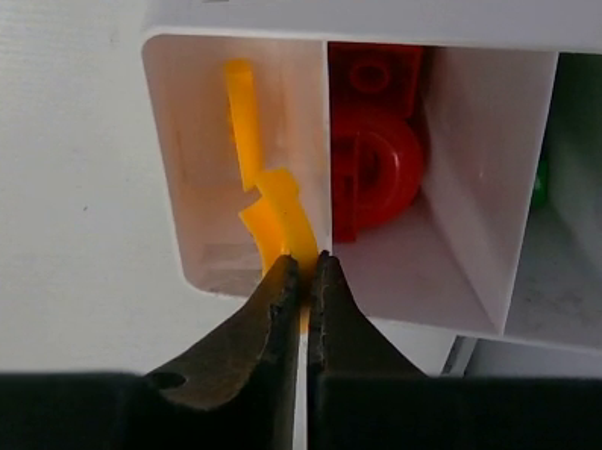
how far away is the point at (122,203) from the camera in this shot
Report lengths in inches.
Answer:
10.5
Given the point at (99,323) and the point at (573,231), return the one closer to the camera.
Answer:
point at (573,231)
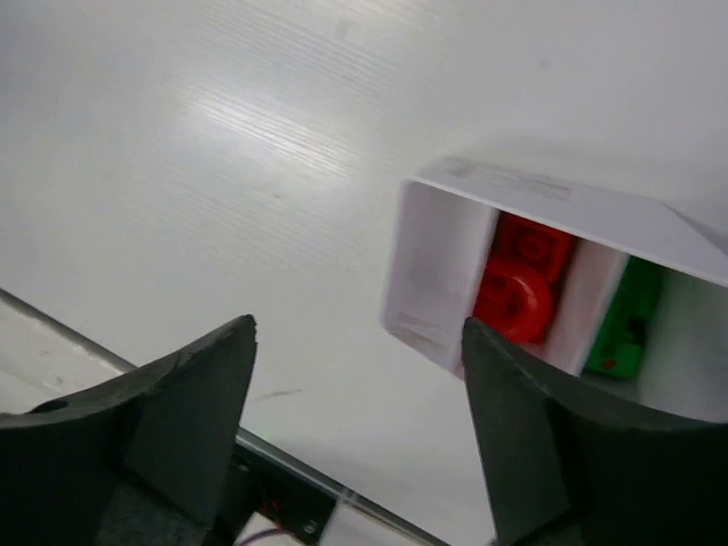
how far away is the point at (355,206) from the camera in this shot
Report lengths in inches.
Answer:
12.3
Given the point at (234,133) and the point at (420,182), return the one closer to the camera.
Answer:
point at (420,182)
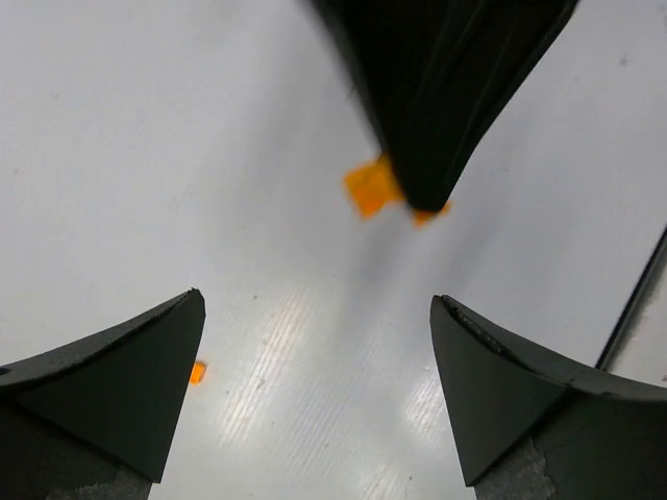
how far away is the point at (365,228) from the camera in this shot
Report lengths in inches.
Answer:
14.0
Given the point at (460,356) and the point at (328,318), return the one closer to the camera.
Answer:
point at (460,356)
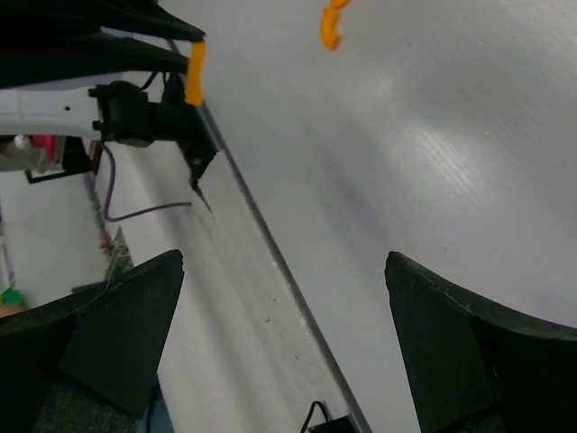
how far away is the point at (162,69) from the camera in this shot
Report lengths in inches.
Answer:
8.7
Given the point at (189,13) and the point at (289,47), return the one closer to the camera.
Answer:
point at (289,47)
